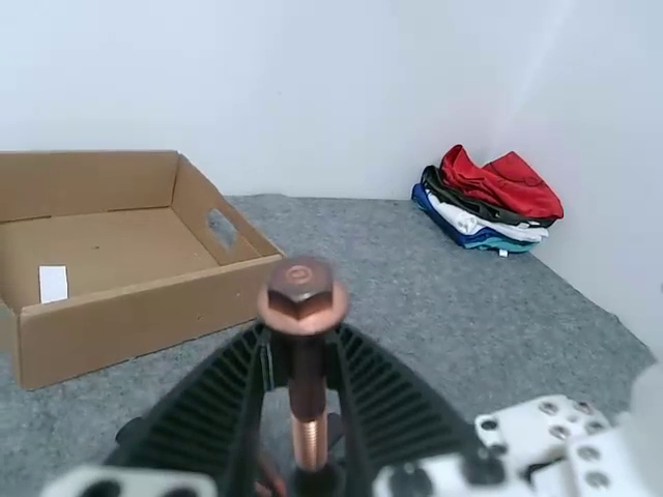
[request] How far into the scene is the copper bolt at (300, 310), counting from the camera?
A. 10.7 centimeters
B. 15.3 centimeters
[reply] A
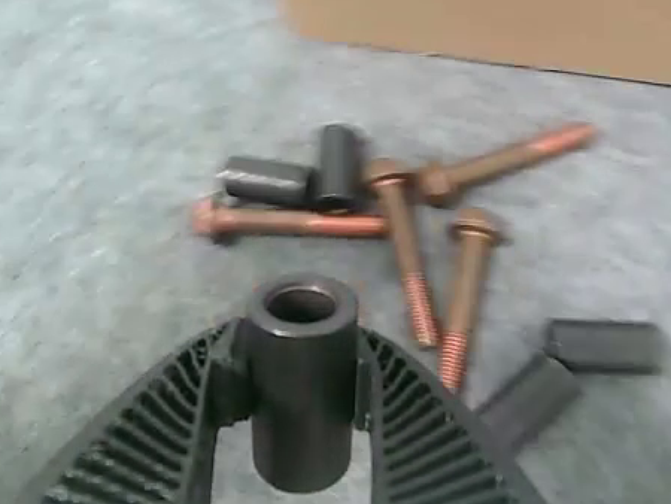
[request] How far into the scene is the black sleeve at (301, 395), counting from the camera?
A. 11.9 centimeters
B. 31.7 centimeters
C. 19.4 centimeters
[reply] A
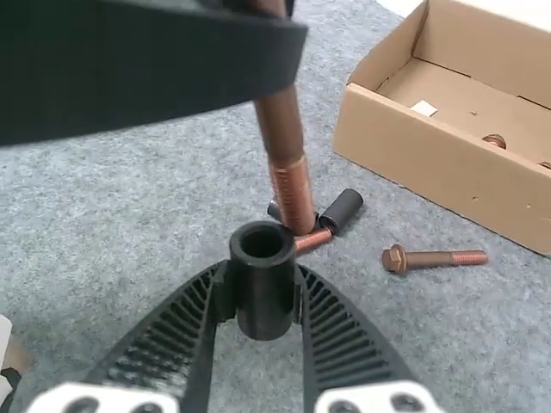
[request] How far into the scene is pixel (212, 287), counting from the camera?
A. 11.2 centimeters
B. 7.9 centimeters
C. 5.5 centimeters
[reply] A
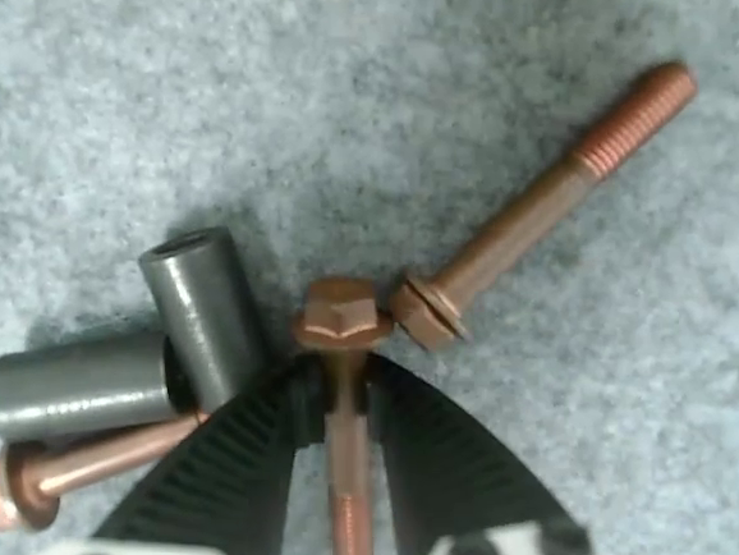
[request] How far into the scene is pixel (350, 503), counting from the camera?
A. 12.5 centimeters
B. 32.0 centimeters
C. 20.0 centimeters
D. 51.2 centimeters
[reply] A
